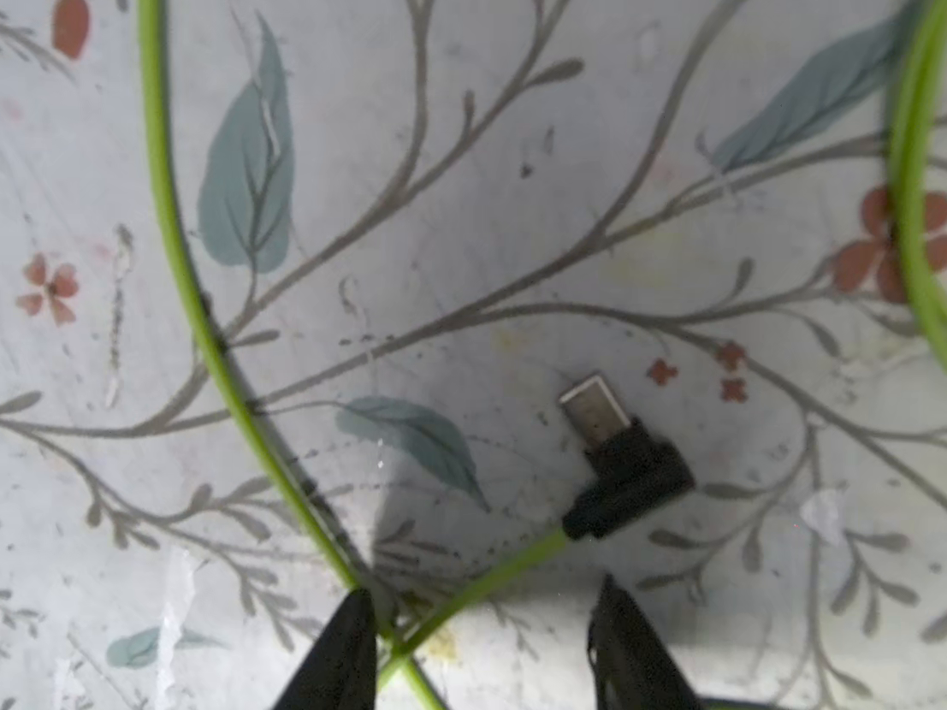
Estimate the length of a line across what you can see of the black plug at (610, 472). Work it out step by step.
True size ≈ 2.2 cm
Opposite edges: (567, 392), (636, 518)
Size in pixels = sqrt((636 - 567)^2 + (518 - 392)^2) = 144 px
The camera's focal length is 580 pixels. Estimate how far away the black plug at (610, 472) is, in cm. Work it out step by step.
Distance = focal length * true size / size in pixels = 580 * 2.2 / 144 = 8.9 cm
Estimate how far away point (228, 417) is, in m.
0.093
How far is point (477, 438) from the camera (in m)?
0.090
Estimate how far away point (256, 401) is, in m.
0.092
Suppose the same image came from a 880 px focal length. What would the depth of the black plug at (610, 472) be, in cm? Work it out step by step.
Distance = focal length * true size / size in pixels = 880 * 2.2 / 144 = 13.4 cm
